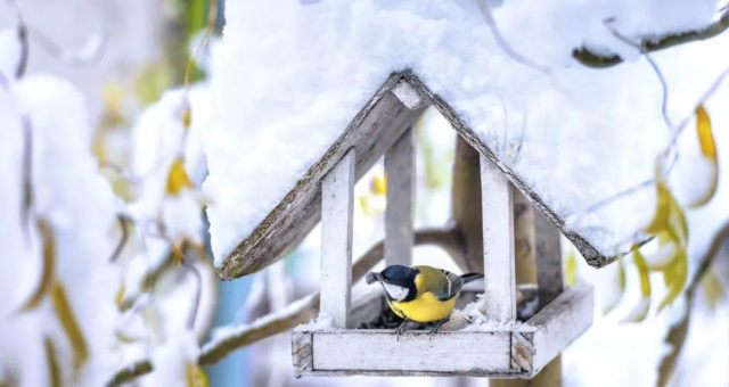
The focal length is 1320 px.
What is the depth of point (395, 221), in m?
1.628
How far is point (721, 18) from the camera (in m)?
1.465
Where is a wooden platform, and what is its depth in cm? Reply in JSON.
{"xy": [447, 345], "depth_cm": 126.4}
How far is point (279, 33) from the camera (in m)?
1.354
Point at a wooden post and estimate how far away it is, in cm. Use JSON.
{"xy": [337, 240], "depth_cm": 133.4}
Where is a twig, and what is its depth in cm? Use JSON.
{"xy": [649, 62], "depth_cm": 141.6}
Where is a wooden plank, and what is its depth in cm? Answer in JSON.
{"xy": [309, 190], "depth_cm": 134.1}
